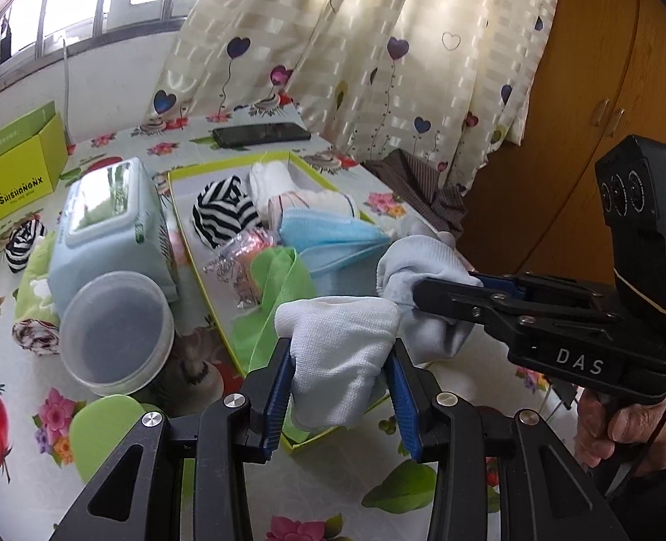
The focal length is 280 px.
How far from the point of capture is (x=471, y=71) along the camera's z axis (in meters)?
0.525

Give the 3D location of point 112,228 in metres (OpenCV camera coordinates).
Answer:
(-0.147, -0.029, 0.145)

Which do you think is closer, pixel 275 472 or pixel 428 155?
pixel 275 472

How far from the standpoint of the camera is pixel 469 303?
0.417 feet

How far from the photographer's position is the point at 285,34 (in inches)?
14.80

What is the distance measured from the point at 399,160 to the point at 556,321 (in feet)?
2.060

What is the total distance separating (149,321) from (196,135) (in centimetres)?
41.9

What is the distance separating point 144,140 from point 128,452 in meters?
0.510

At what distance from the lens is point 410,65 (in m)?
0.559

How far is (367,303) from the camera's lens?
0.118 meters

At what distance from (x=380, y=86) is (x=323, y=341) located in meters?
0.717

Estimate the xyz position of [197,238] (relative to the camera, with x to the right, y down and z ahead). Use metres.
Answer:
(-0.122, -0.029, 0.233)

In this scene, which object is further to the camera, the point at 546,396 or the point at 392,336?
the point at 546,396

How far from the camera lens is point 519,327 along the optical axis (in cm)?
9.1

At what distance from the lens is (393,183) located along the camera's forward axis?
0.606m

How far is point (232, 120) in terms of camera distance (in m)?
0.481

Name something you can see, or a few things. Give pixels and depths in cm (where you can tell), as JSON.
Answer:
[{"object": "striped sock", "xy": [224, 215], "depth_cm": 22.2}, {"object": "green cloth", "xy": [279, 284], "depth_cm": 17.3}, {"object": "table", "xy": [293, 495], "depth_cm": 12.0}, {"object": "blue face mask", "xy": [330, 238], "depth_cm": 20.9}, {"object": "shallow green-rimmed box", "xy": [219, 316]}]

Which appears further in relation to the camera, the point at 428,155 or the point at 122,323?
the point at 428,155
